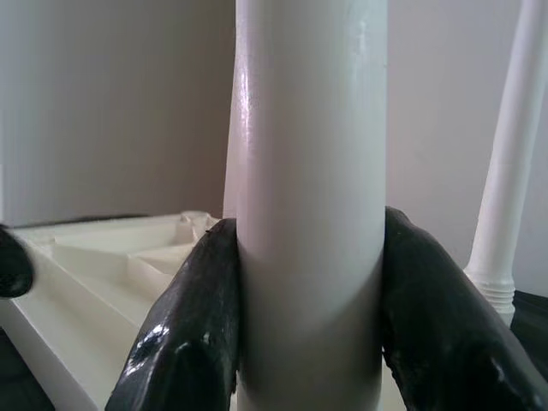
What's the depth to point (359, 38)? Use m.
~0.064 metres

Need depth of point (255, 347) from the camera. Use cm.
~7.1 centimetres

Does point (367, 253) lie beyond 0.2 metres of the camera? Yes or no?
no

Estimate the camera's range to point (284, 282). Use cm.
~6.5 centimetres

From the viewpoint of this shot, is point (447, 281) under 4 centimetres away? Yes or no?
no

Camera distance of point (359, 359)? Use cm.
~6.8 centimetres

